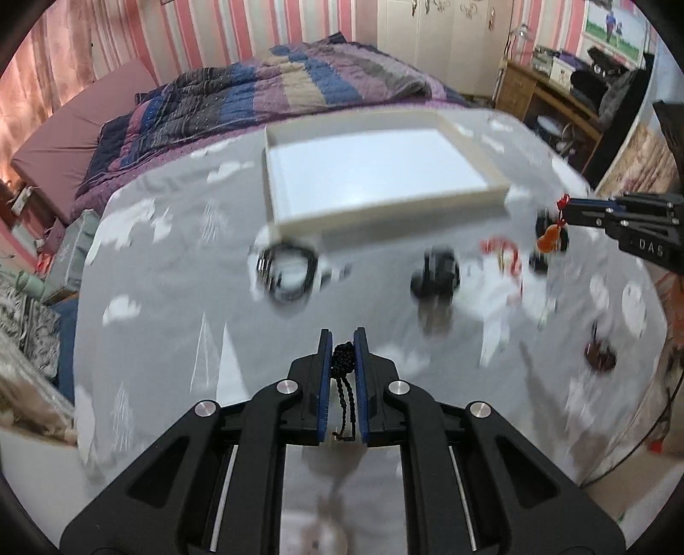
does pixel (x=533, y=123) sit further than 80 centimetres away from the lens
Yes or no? Yes
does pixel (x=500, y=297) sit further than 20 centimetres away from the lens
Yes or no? Yes
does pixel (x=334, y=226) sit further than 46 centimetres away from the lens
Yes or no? No
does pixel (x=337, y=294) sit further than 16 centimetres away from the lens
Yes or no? Yes
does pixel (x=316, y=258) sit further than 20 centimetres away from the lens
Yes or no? Yes
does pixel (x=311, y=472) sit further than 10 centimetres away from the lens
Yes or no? Yes
